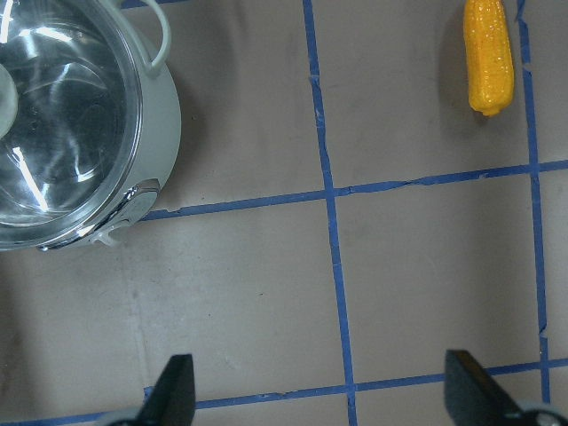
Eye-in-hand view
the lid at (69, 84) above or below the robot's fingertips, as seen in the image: above
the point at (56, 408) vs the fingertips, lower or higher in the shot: lower
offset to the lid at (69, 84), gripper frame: left by 24 centimetres, then up by 17 centimetres, then forward by 28 centimetres
